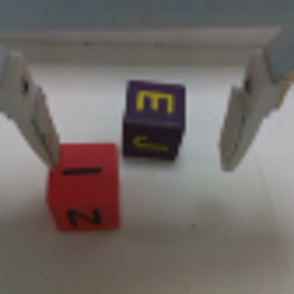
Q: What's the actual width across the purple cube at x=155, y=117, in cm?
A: Probably around 3.3 cm.
